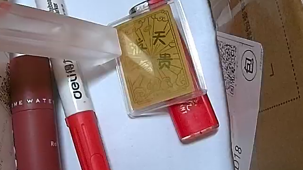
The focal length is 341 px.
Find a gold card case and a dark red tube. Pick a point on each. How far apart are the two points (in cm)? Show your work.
Gold card case: pixel (158, 63), depth: about 19.4 cm
Dark red tube: pixel (37, 141), depth: about 18.6 cm
Gap across the image: about 8.2 cm
Depth gap = 19.4 - 18.6 = 0.8 cm
Straight-line distance = sqrt(gap across the image^2 + depth gap^2) = sqrt(8.2^2 + 0.8^2) = 8.2 cm
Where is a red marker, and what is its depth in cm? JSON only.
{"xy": [72, 76], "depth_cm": 19.6}
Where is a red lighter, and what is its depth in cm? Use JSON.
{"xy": [194, 114], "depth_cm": 19.3}
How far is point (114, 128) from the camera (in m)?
0.20
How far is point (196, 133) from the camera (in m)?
0.19
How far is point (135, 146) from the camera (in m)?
0.20
